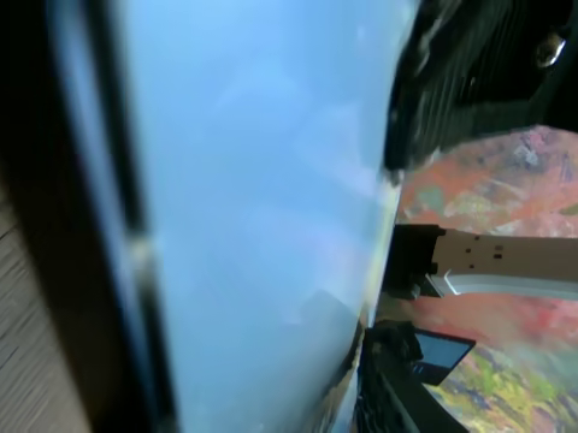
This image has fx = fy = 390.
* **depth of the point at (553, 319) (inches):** 56.3
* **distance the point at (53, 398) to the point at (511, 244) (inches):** 16.1
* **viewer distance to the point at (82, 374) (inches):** 6.2
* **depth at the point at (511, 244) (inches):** 15.8
